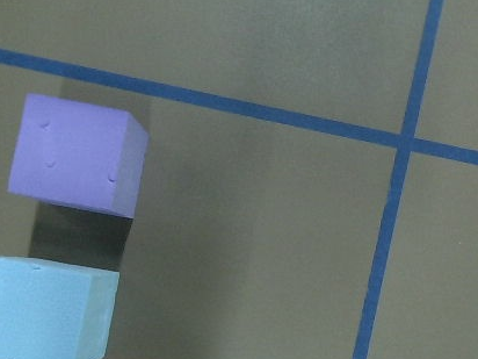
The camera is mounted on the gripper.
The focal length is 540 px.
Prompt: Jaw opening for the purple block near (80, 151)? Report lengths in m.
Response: Roughly 0.079 m.

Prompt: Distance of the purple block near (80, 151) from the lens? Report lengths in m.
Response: 0.316 m.

